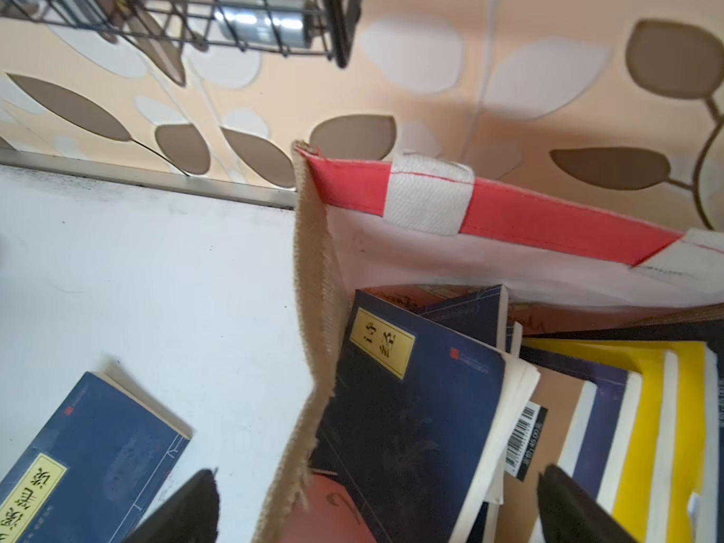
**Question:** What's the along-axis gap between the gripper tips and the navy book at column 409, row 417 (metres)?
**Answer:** ~0.124 metres

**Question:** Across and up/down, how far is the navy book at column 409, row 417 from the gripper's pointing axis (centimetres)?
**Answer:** right 2.5 centimetres and down 9.9 centimetres

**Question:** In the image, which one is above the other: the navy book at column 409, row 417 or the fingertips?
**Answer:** the navy book at column 409, row 417

